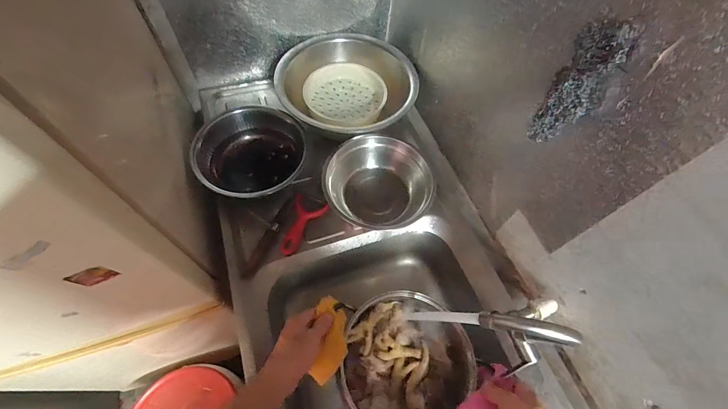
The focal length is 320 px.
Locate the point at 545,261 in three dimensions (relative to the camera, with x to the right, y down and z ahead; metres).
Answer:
(0.312, 0.098, 0.554)

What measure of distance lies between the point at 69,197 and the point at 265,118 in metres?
0.44

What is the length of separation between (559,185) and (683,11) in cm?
24.0

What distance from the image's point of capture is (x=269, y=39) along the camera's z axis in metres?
0.82

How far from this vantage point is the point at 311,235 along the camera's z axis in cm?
68.3

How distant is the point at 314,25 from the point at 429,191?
20.59 inches

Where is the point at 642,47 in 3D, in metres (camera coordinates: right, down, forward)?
(0.290, -0.163, 0.334)

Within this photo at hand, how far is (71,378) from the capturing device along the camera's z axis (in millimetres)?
876

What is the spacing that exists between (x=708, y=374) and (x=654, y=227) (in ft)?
0.57

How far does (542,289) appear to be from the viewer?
582 millimetres

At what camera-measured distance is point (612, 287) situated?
446 millimetres

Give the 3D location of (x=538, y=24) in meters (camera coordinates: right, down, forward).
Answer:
(0.242, -0.250, 0.445)

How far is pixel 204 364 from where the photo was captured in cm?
101.3

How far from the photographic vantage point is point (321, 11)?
79.7 centimetres

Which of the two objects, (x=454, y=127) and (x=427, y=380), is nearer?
(x=427, y=380)

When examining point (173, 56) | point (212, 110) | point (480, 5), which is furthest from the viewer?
point (212, 110)

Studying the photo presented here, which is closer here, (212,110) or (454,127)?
(454,127)

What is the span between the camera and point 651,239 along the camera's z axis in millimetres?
376

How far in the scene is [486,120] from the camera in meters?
0.61

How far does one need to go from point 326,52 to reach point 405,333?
704mm

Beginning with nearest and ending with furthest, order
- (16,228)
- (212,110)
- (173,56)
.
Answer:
(16,228) → (173,56) → (212,110)

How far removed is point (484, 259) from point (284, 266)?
42.0 centimetres

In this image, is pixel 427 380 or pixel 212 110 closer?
pixel 427 380
